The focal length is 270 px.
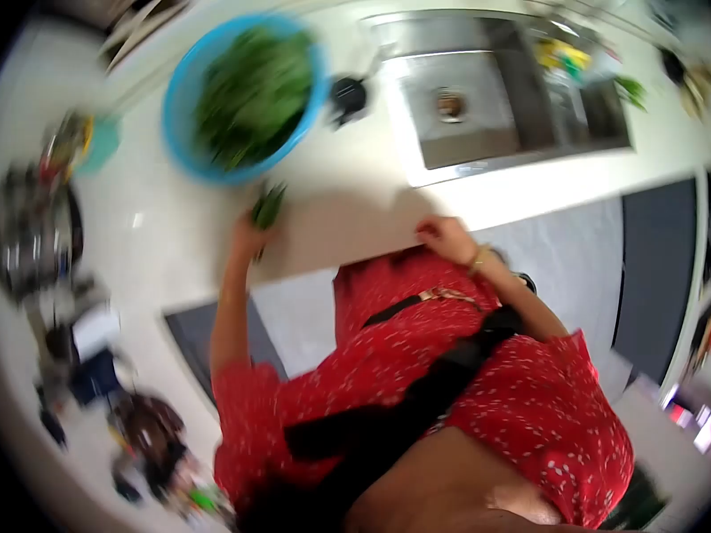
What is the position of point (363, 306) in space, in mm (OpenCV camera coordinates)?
(13, 71, 478)

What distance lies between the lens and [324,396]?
0.727 feet

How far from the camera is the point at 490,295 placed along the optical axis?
350 mm

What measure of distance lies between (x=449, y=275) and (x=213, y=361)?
1.439 ft

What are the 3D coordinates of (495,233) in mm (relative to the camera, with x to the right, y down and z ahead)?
(746, -172, 1322)

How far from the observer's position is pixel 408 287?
477 mm

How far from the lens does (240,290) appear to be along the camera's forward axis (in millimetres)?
424

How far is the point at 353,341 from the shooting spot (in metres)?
0.261

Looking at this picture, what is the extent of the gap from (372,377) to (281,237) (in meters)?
0.387

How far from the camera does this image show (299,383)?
245 millimetres

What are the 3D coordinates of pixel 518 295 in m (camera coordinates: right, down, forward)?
(0.230, 0.044, 0.339)

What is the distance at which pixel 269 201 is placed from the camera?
18.65 inches

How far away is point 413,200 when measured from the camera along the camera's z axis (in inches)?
20.34

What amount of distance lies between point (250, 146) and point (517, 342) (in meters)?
0.498

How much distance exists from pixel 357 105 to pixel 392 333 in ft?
1.274

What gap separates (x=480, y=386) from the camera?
18.8cm
